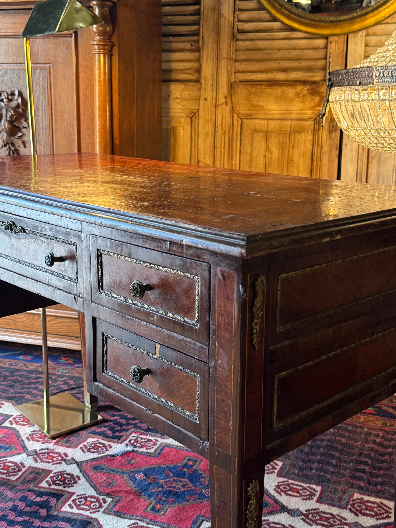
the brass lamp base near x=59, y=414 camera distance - 282.3 centimeters
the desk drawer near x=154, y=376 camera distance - 180.9 centimeters
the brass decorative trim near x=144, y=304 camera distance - 178.9 centimeters
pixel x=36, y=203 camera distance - 194.7 centimeters
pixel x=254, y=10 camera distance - 336.3 centimeters
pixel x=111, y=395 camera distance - 191.4 centimeters
